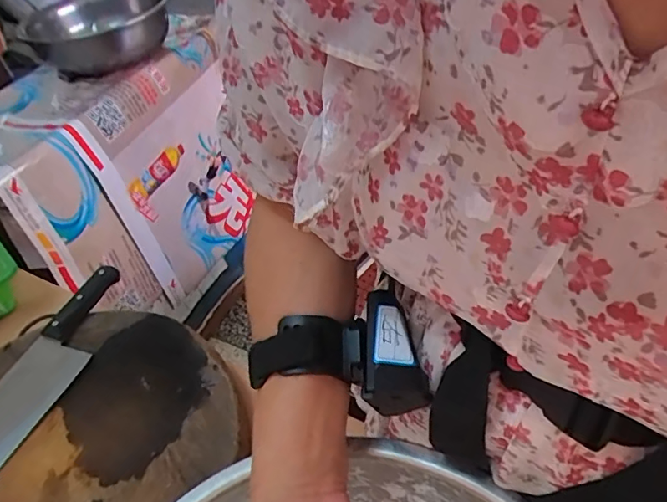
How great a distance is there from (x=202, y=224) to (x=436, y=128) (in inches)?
46.64

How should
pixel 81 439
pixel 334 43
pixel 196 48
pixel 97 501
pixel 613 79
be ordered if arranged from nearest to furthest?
pixel 613 79
pixel 334 43
pixel 97 501
pixel 81 439
pixel 196 48

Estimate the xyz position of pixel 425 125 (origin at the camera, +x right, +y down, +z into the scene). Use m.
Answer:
(0.037, -0.050, 0.204)

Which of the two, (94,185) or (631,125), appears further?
(94,185)

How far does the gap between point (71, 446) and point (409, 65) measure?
0.466 metres

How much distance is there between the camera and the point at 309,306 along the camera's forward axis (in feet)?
1.008

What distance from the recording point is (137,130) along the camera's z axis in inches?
42.12

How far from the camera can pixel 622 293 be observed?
0.165 metres

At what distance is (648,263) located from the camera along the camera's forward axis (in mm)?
164

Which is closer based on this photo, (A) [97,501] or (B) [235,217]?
(A) [97,501]

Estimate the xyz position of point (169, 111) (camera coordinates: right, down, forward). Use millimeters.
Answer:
(-377, -317, 1153)

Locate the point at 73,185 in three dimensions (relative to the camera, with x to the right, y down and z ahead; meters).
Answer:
(-0.513, -0.129, 0.983)

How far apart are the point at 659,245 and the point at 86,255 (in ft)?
3.444

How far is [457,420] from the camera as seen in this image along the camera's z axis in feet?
0.888

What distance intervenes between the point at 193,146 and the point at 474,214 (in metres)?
1.145

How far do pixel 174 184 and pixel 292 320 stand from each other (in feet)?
3.241

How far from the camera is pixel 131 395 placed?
497mm

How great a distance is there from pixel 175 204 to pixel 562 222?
1.149 metres

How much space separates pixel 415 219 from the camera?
215 millimetres

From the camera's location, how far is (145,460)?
17.41 inches

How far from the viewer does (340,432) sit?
29.2cm

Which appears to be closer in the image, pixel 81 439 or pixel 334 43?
pixel 334 43

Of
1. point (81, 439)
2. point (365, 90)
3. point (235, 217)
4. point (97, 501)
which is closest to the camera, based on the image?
point (365, 90)
